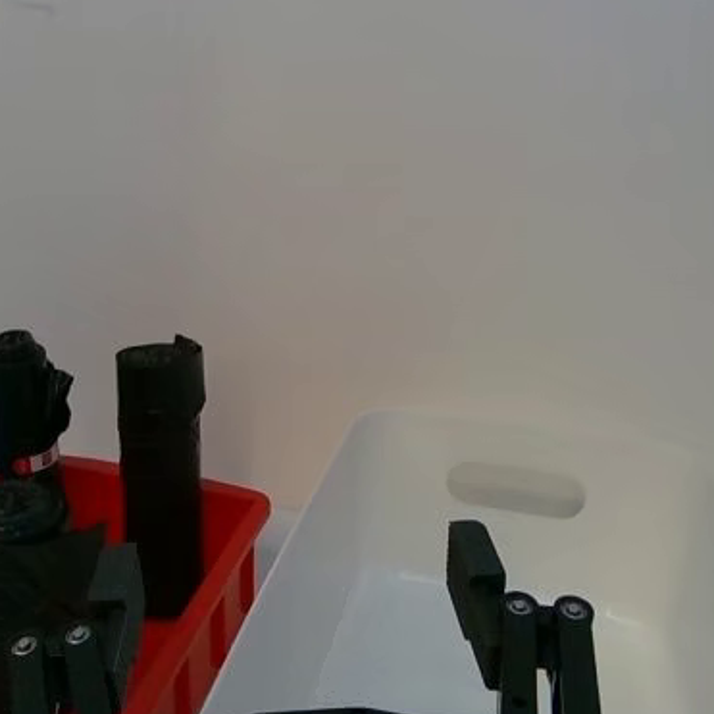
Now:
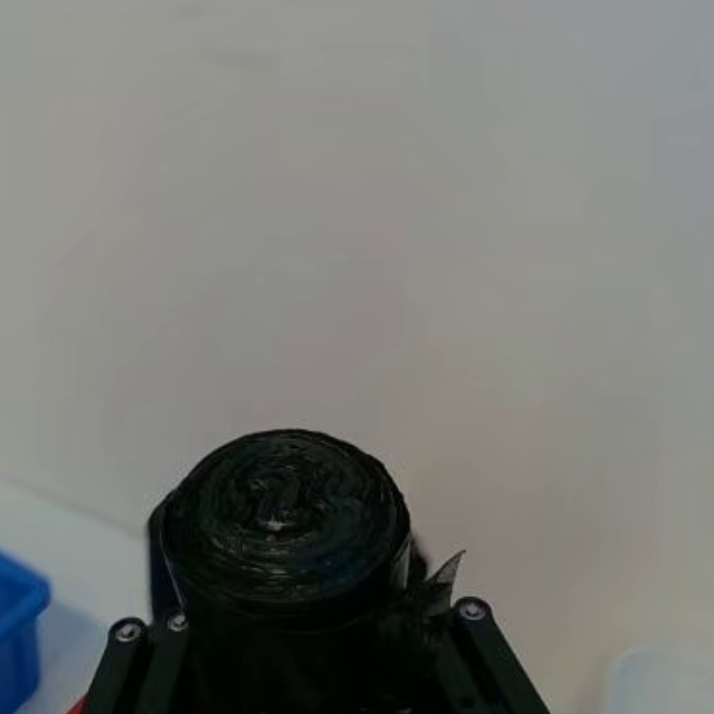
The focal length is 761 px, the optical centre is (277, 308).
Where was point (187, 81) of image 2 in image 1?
out of view
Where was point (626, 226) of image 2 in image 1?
[323, 102]
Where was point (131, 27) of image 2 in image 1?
out of view
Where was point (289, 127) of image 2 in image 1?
[75, 61]
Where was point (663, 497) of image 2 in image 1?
[383, 310]
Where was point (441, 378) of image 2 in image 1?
[215, 247]
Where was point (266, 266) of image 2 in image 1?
[70, 179]
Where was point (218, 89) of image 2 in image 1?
[16, 37]
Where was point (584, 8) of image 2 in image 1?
out of view
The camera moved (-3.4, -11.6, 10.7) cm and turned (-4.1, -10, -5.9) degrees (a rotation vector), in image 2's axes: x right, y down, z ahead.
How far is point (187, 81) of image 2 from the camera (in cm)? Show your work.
Same point in image 1: out of view, so can't triangulate
Depth: about 42.3 cm
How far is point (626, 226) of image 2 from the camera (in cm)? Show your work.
Same point in image 1: (323, 102)
Lens distortion: small
Without the rotation = (323, 102) rotated by (4.1, 10, 5.9) degrees = (487, 48)
Parallax in y = 48 - 226 = -178 px
Pixels from centre = 48 - 308 = -260 px
Depth = (focal length * move down - pixels from centre * move ahead) / parallax = (761 * (-11.6) - (-260) * 10.7) / (-178) = (-8827.6 - (-2782)) / (-178) = -6045.6 / (-178) = 34.0 cm
